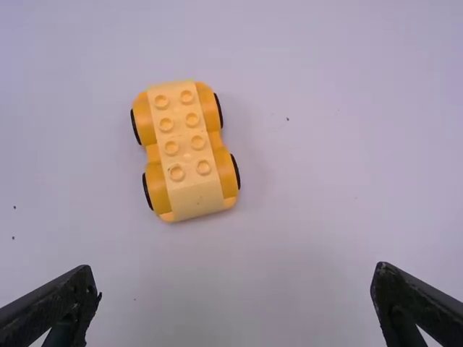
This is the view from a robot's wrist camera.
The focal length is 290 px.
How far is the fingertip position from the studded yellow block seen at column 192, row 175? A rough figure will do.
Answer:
about 84 mm
